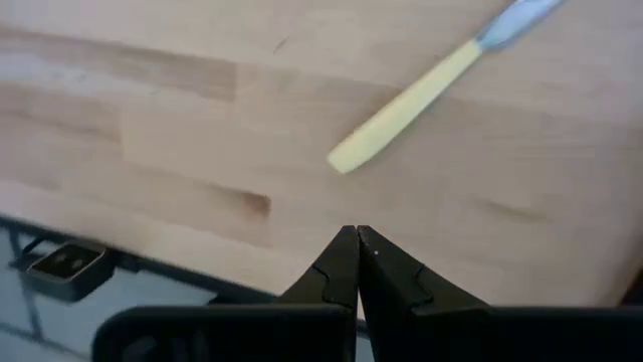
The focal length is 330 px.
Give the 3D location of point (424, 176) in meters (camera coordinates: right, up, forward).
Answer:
(0.069, 0.005, 0.221)

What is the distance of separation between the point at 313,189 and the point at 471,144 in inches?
4.40

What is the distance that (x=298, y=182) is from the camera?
0.802 feet

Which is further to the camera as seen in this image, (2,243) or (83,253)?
(2,243)

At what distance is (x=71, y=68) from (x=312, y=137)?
0.658 feet

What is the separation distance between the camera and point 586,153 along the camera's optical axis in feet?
0.632

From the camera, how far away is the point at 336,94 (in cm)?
21.5

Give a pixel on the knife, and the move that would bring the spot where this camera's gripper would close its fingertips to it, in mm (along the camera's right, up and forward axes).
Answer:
(422, 92), offset (49, 74, 85)

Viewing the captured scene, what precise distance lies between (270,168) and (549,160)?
18.5 centimetres

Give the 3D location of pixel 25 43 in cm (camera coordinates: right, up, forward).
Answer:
(-23.4, 11.1, 25.4)

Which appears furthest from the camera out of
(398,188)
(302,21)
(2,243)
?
(2,243)

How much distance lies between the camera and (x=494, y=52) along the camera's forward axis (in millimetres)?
185

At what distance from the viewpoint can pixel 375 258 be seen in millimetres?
80

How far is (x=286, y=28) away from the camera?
20.7 cm

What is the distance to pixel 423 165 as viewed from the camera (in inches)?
8.59

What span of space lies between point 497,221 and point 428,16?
0.139 metres

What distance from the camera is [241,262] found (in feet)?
0.934

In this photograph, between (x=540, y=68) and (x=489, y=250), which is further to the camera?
(x=489, y=250)
